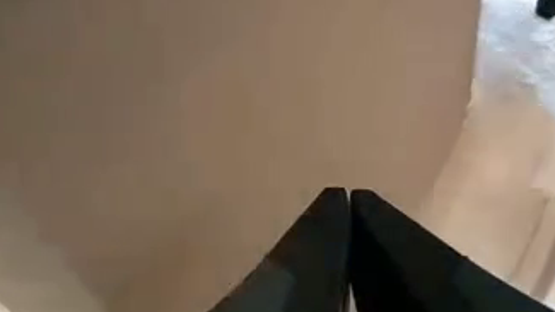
(1) Given the spot at pixel x=55, y=34 and the spot at pixel x=480, y=186, return the one closer to the camera.
Solution: The spot at pixel x=55, y=34.
(2) Given the spot at pixel x=163, y=40 and the spot at pixel x=479, y=237, return the one closer to the camera.
Solution: The spot at pixel x=163, y=40.
(3) Given the spot at pixel x=332, y=123 and the spot at pixel x=516, y=77, return the one closer to the camera.
Solution: The spot at pixel x=332, y=123.
(4) Estimate the distance between the camera and the spot at pixel x=257, y=7.
Solution: 13 cm.
